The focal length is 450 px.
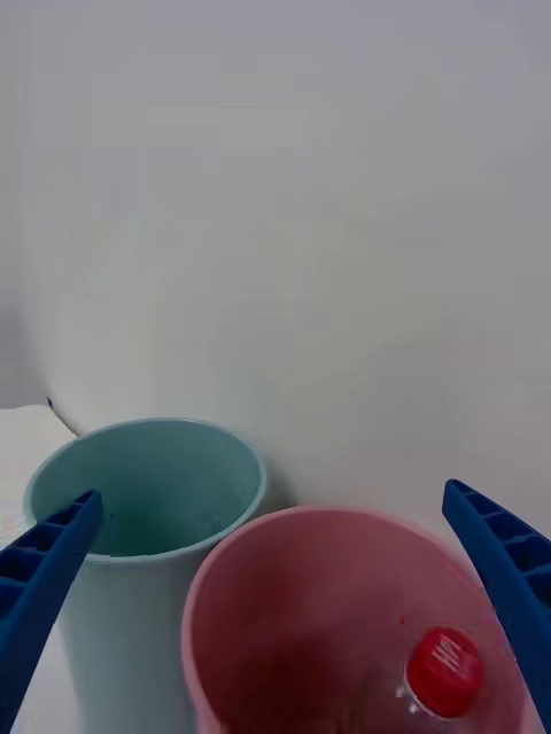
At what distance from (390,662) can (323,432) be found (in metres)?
0.152

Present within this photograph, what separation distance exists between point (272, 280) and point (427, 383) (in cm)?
13.5

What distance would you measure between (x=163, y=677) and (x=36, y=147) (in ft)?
2.165

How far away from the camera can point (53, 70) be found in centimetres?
51.6

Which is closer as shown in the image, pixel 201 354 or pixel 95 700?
pixel 95 700

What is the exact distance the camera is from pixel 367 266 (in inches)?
10.39

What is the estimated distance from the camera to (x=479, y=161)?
206 mm

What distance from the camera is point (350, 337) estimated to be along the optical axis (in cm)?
28.6

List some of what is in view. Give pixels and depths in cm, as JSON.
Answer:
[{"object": "pink bin", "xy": [299, 619], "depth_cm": 29.8}, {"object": "light blue bin", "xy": [145, 515], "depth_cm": 40.4}]

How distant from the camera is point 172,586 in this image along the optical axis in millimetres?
263

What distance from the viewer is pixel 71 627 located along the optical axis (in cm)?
30.2

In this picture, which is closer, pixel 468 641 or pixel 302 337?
pixel 468 641

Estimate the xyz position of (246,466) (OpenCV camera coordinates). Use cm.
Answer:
(-2.0, 7.7, 36.1)

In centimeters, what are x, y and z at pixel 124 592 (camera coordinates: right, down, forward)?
(-8.5, 13.0, 26.1)

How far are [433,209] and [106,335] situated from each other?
18.35 inches

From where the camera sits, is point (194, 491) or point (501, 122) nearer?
point (501, 122)

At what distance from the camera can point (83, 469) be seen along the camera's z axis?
35.8 centimetres

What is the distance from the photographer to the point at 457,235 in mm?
221
